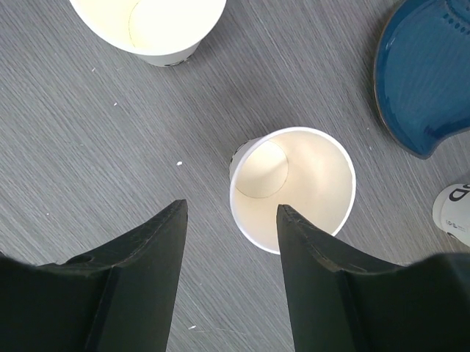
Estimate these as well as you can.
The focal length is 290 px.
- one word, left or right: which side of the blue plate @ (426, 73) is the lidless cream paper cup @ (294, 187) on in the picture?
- Left.
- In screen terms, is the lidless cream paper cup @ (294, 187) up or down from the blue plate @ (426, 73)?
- Down.
